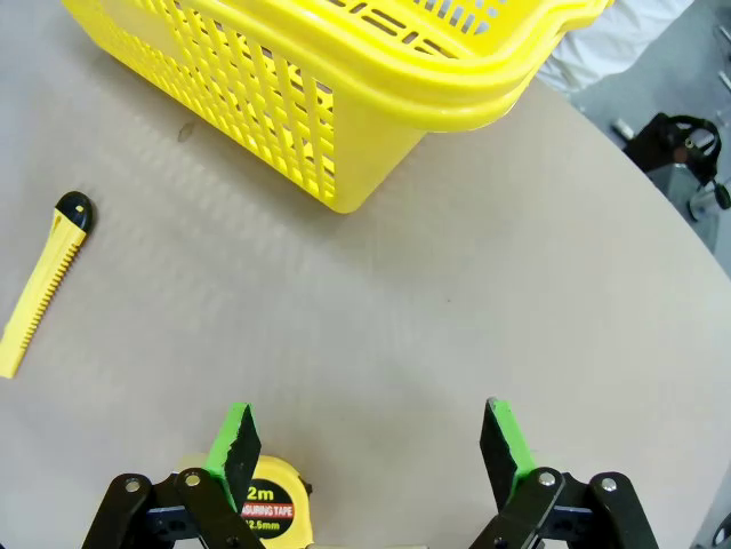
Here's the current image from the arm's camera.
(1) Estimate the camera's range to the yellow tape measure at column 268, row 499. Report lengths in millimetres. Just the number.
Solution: 208
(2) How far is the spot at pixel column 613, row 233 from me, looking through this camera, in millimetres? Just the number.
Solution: 298
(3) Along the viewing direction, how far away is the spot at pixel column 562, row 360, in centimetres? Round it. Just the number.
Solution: 27
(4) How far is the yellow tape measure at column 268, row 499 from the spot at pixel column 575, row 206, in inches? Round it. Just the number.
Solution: 12
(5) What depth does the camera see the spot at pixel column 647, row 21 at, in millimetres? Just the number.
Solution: 345
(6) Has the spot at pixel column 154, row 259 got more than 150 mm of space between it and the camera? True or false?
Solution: true
